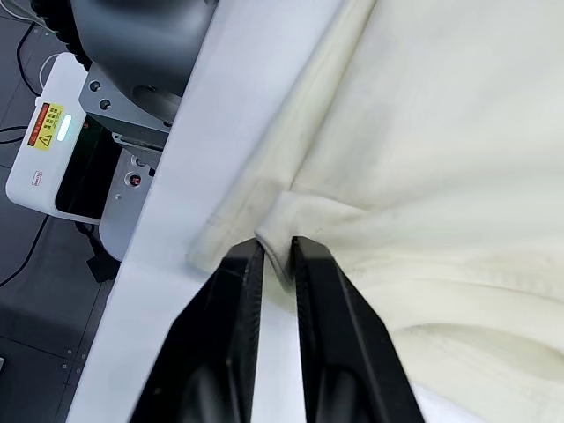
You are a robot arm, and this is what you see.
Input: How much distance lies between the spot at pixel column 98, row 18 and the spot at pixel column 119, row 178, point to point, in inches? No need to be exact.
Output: That's roughly 24 in.
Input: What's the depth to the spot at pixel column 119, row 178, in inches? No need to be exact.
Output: Maybe 26 in.
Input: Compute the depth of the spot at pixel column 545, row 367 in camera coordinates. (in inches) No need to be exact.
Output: It's roughly 5 in from the lens.
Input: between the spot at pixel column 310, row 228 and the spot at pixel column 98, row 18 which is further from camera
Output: The spot at pixel column 98, row 18 sits farther back.
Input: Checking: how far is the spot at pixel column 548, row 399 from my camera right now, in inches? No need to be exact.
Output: It's roughly 5 in from the lens.
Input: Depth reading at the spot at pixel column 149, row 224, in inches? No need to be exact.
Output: Its depth is about 4 in.
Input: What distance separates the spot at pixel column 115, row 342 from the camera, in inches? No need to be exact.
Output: The camera is 4 in from the spot at pixel column 115, row 342.
